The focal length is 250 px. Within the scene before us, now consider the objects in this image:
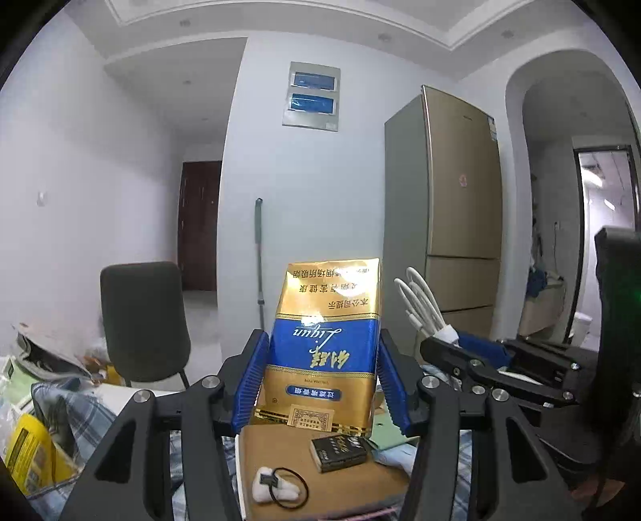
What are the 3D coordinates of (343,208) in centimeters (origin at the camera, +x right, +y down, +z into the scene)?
(13.1, -35.2, 136.8)

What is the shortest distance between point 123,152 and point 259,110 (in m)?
1.685

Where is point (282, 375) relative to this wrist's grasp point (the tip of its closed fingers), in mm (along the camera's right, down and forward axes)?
(-18, 15, -21)

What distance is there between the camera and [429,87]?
84.5cm

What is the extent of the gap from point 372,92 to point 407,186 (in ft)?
2.554

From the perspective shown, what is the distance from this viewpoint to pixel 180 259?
3579mm

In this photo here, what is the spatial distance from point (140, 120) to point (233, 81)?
3.863 feet

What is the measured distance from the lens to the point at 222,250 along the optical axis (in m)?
1.261

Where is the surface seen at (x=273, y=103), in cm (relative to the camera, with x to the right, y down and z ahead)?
(-27.6, -97.6, 118.8)

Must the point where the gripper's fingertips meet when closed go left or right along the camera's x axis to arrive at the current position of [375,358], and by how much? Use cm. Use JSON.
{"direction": "right", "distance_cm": 2.5}

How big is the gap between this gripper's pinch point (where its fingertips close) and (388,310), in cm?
129.9

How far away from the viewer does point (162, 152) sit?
8.365 feet

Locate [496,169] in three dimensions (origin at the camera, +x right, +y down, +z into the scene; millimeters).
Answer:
(935, -535, 980)

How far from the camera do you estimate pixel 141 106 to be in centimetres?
168.3

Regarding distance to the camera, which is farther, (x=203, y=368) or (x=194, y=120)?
(x=194, y=120)

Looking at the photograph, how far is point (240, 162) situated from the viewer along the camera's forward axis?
47.79 inches

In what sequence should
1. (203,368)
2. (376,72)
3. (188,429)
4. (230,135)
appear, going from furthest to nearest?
(203,368)
(376,72)
(230,135)
(188,429)

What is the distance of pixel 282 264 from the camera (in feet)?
4.403

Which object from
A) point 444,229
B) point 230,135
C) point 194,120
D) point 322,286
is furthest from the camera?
point 194,120

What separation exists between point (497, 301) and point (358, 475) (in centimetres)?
152.2

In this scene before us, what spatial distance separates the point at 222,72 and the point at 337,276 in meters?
2.396

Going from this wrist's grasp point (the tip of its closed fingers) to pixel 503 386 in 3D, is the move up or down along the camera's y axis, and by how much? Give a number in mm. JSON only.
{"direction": "down", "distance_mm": 23}

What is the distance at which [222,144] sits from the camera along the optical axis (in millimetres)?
3410

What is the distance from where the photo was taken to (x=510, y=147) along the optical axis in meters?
1.086

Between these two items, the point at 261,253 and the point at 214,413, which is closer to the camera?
the point at 214,413

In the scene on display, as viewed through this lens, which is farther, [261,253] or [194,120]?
[194,120]

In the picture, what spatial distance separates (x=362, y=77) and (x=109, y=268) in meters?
1.758
